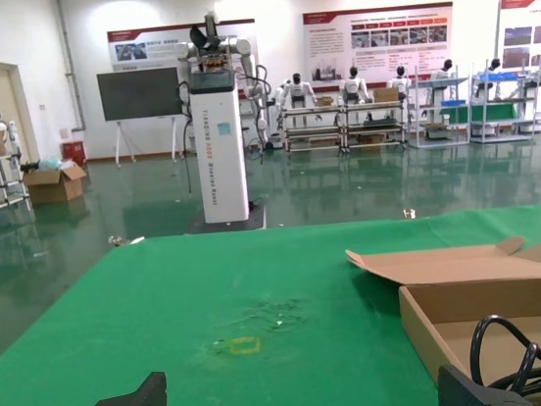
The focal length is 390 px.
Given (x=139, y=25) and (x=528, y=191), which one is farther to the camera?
(x=139, y=25)

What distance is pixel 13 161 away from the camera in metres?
4.685

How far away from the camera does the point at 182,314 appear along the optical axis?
0.577 meters

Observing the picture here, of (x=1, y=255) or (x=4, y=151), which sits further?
(x=4, y=151)

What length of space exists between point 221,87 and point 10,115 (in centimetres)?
459.2

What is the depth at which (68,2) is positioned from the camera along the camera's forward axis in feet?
21.016

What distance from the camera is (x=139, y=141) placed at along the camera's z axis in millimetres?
6650

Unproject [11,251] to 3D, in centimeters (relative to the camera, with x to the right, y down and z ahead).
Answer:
(-222.1, 41.6, 325.9)

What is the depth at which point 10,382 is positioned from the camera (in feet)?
1.506

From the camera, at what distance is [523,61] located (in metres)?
6.240

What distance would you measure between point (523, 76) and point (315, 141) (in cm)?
317.5

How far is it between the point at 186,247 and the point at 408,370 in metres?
0.532

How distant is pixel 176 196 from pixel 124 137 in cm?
277.1

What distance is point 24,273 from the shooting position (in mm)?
2843

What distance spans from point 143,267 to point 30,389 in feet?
1.051

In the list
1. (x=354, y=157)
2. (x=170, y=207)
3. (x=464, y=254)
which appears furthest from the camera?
(x=354, y=157)

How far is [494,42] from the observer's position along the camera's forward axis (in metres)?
6.279

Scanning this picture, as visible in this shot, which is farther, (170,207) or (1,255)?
(170,207)

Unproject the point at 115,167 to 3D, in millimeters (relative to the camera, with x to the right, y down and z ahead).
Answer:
(-2499, -573, 6199)

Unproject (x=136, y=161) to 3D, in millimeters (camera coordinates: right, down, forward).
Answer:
(-2282, -707, 6583)

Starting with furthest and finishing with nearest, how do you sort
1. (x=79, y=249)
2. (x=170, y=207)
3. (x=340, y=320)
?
(x=170, y=207)
(x=79, y=249)
(x=340, y=320)

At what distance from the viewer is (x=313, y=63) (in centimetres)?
646.5

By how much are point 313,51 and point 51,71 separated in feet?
14.157
